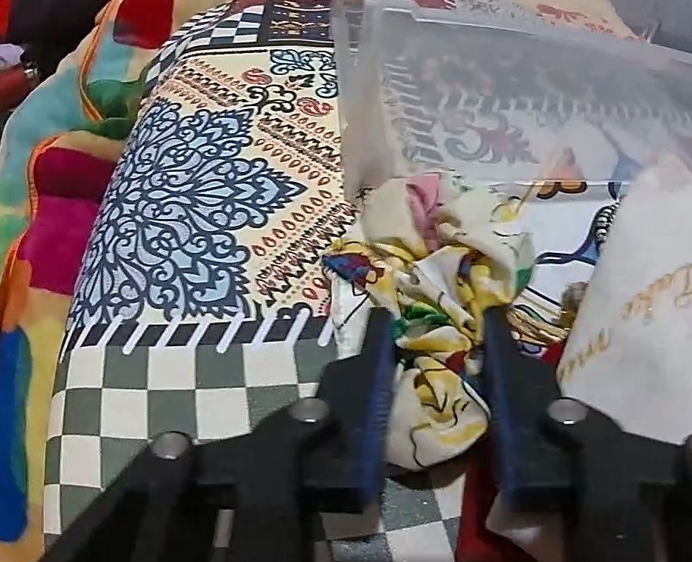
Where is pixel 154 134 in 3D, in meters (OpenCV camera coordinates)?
(-0.089, -0.061, 0.191)

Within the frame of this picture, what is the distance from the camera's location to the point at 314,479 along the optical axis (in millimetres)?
73

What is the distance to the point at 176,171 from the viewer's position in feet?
0.582

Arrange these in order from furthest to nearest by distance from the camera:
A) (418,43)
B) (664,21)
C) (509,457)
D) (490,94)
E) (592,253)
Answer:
(664,21) → (592,253) → (490,94) → (418,43) → (509,457)

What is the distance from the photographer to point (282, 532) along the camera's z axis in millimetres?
59

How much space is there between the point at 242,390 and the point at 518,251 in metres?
0.086

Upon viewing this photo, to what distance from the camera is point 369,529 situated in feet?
0.354

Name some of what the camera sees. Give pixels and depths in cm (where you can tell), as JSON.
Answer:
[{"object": "yellow patterned cloth", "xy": [431, 262], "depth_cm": 12.2}, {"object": "white drawstring bag", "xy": [690, 337]}, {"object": "clear plastic bin", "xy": [538, 86]}]

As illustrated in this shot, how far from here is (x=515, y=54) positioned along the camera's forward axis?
128 mm

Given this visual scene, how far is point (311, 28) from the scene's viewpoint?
0.864 feet

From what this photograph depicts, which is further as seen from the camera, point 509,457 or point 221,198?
point 221,198

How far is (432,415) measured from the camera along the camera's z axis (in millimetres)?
106

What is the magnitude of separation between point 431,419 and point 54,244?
34.9cm

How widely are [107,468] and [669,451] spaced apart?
133mm

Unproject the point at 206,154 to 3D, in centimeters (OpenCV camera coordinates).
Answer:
(-6.0, -5.0, 18.5)

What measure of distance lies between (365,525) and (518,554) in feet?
0.129

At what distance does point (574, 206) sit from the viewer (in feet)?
0.589

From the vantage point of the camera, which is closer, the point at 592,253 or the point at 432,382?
the point at 432,382
